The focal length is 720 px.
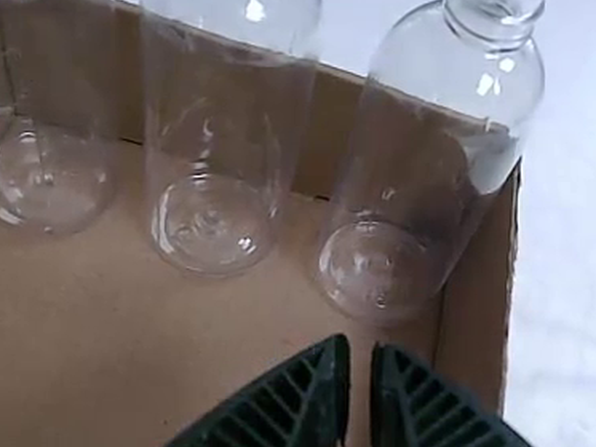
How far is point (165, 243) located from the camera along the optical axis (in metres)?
0.23

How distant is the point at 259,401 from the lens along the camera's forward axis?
0.382 feet

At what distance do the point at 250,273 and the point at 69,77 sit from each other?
80mm

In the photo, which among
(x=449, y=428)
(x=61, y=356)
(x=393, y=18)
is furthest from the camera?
(x=393, y=18)

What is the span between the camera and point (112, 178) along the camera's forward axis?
0.24 meters

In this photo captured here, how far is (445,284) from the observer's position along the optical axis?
24.0cm

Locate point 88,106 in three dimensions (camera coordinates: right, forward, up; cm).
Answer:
(-5.7, 21.2, 3.2)

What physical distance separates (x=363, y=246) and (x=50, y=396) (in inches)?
3.77

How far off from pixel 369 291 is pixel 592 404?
8.8 cm

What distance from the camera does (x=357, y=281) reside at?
0.22 metres

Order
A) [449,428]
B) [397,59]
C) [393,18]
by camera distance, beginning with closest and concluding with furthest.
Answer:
[449,428]
[397,59]
[393,18]

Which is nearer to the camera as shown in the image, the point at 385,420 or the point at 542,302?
the point at 385,420

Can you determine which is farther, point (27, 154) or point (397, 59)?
point (27, 154)

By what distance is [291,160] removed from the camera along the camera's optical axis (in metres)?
0.21

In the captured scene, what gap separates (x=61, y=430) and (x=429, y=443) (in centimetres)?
12.7

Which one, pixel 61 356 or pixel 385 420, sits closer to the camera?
pixel 385 420

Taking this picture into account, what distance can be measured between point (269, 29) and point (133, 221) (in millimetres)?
98

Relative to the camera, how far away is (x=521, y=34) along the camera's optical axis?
154 millimetres

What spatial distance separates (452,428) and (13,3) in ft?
0.44

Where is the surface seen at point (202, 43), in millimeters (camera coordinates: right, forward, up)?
(-21, 174, 41)

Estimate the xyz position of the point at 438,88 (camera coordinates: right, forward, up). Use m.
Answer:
(0.032, 0.163, 0.031)

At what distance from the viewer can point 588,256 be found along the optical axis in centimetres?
27.8

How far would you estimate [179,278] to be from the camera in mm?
235
